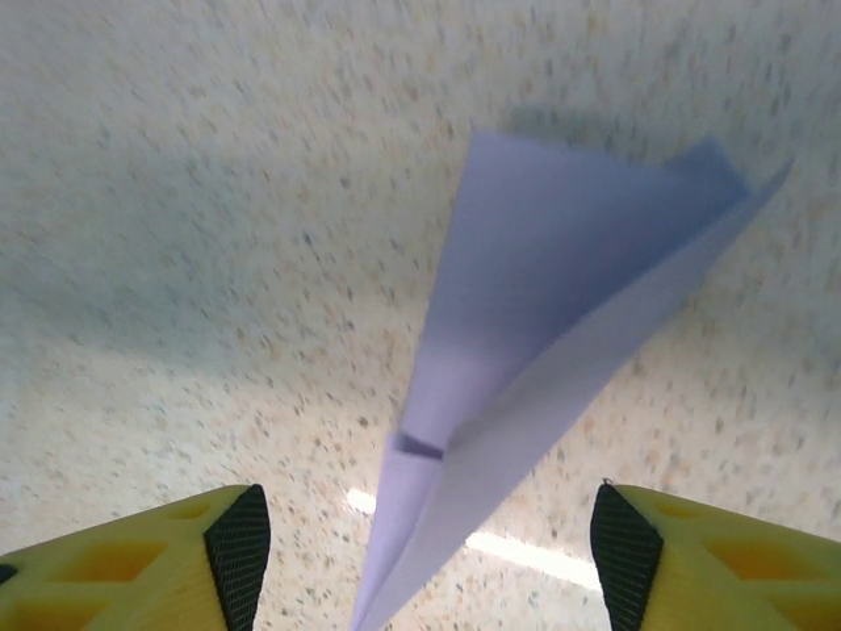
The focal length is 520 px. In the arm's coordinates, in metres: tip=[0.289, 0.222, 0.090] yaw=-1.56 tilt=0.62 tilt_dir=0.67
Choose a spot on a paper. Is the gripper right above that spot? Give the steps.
Paper: at (576, 249)
Going straight down, the gripper lands at: (529, 431)
Offset right in the picture: about 0.016 m
Offset up in the picture: about 0.058 m
Picture right, in the arm's axes = (cos(yaw), sin(yaw)) = (cos(-1.56), sin(-1.56)) = (0.011, -1.000)
Picture up, in the arm's axes = (-sin(yaw), cos(yaw)) = (1.000, 0.011)
Move = offset right * picture right + offset up * picture up = 0.016 * (0.011, -1.000) + 0.058 * (1.000, 0.011) = (0.058, -0.015) m
Goal = tip + move = (0.289, 0.222) + (0.058, -0.015) = (0.347, 0.207) m
Distance to move = sqrt(0.058^2 + (-0.015)^2) = 0.060 m
Lined up (within 0.02 m)? 0.060 >= 0.02, so no
